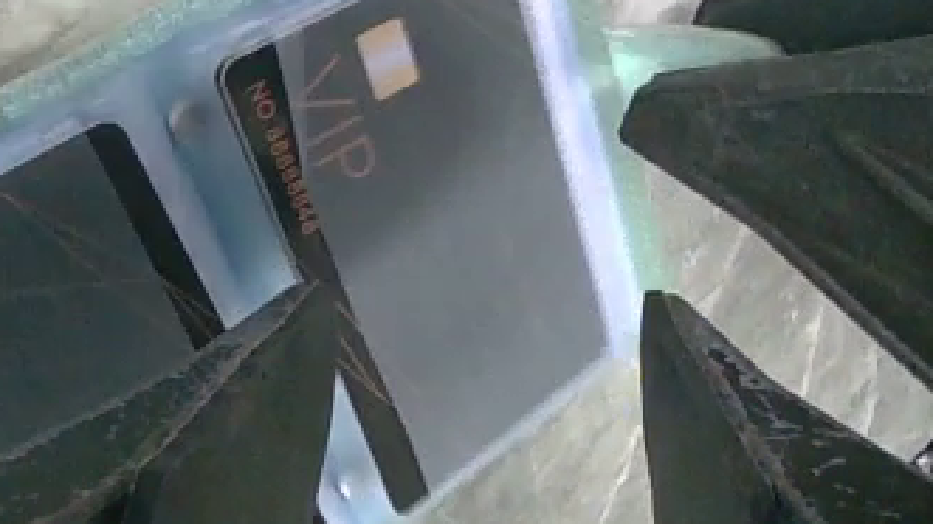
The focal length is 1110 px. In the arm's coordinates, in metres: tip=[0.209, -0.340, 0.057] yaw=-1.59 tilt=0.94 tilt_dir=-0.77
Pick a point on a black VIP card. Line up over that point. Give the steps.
Black VIP card: at (398, 122)
Spot straight below the gripper: (380, 261)
Gap right in the picture ≈ 0.005 m
Gap up in the picture ≈ 0.022 m
Picture right, in the arm's axes = (cos(yaw), sin(yaw)) = (cos(-1.59), sin(-1.59)) = (-0.019, -1.000)
Picture up, in the arm's axes = (-sin(yaw), cos(yaw)) = (1.000, -0.019)
Move = gap right · picture right + gap up · picture up = 0.005 · (-0.019, -1.000) + 0.022 · (1.000, -0.019) = (0.022, -0.005) m
Goal = tip + move = (0.209, -0.340) + (0.022, -0.005) = (0.231, -0.345) m
Length of the move = √(0.022² + (-0.005)²) = 0.023 m
Lined up to begin with (within 0.02 m)? 0.023 ≥ 0.02, so no
